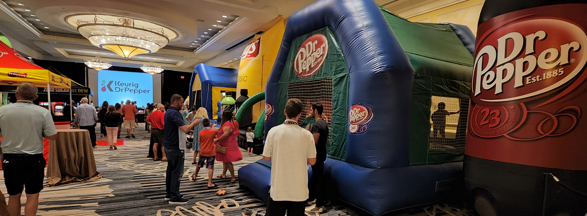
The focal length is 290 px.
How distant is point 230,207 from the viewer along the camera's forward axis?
360cm

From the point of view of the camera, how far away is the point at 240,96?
8.63m

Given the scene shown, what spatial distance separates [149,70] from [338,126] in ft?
44.6

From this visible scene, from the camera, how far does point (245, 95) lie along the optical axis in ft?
28.9

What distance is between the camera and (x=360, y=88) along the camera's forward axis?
131 inches

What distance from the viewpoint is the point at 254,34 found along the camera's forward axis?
454 inches

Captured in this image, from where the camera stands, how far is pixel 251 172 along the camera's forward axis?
13.3ft

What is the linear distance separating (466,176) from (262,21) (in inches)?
314

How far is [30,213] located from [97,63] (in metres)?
13.7

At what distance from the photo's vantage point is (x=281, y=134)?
230 centimetres

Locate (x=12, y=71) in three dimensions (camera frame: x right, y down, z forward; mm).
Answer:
(-4923, -638, 4947)

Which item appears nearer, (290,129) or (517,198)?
(290,129)

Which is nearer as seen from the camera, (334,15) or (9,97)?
(334,15)

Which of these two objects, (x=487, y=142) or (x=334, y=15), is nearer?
(x=487, y=142)

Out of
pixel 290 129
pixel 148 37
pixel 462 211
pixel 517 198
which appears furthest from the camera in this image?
pixel 148 37

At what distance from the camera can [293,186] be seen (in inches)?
88.8

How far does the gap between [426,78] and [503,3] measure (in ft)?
3.40

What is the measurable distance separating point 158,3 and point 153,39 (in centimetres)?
168

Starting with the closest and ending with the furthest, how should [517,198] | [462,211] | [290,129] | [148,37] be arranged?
[290,129] → [517,198] → [462,211] → [148,37]

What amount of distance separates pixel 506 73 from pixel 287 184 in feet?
8.05

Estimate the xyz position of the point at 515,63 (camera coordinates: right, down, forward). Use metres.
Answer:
(2.15, -0.43, 2.86)

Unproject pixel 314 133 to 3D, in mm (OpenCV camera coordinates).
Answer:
(236, 299, 3365)

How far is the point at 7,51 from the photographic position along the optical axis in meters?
5.25
